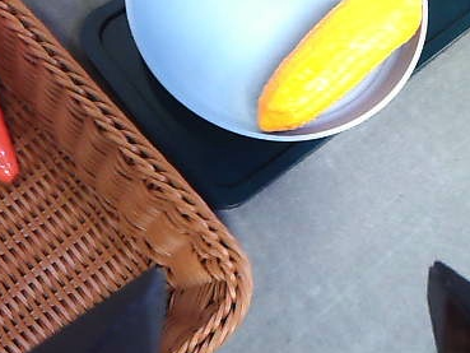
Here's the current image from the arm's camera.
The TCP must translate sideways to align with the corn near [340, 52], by 0.025 m to the right.
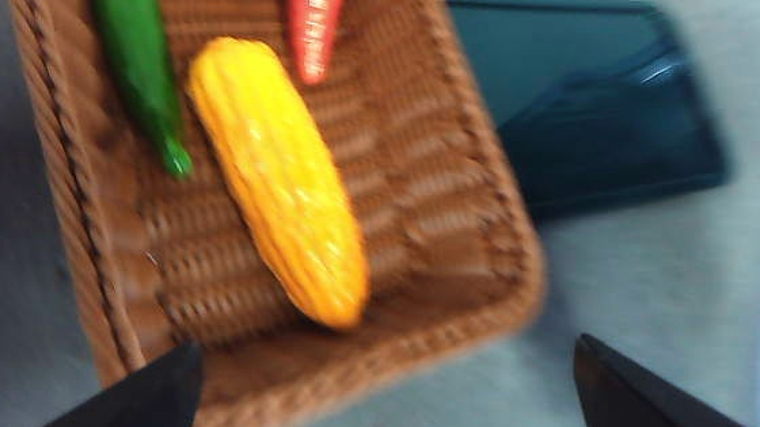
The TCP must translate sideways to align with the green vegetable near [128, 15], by 0.119 m to the left.
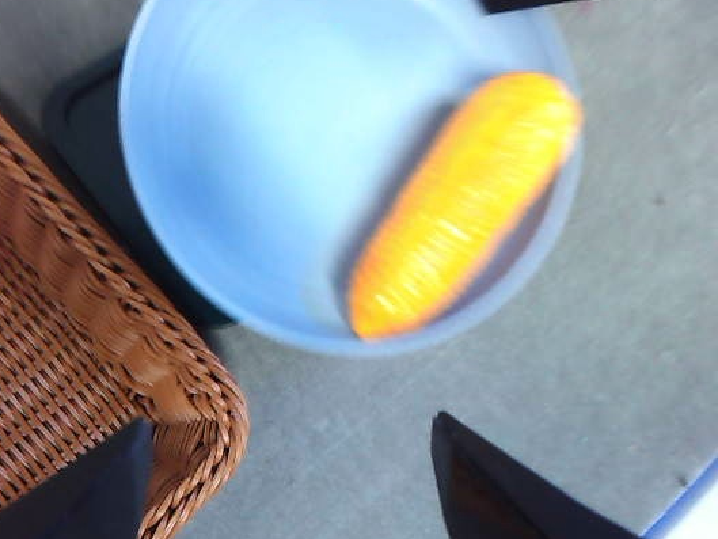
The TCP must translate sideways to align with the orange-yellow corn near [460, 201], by 0.074 m to the right.
